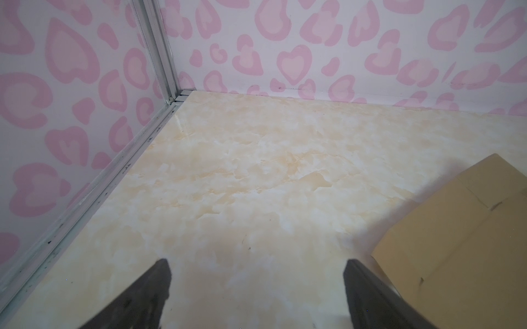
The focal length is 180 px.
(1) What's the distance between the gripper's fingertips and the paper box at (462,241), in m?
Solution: About 0.249 meters.
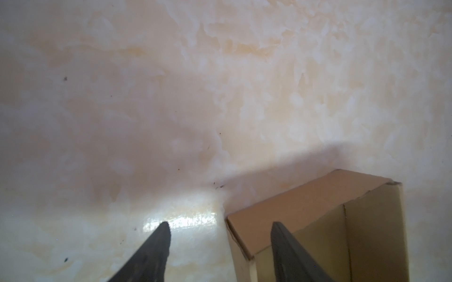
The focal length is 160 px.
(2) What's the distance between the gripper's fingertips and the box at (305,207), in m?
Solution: About 0.087 meters.
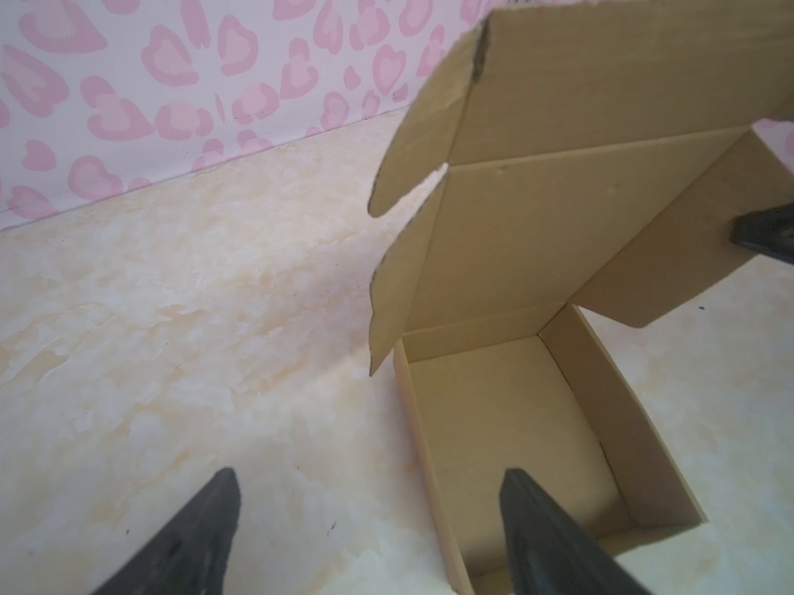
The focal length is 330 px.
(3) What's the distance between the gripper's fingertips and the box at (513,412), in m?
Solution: About 0.230 meters.
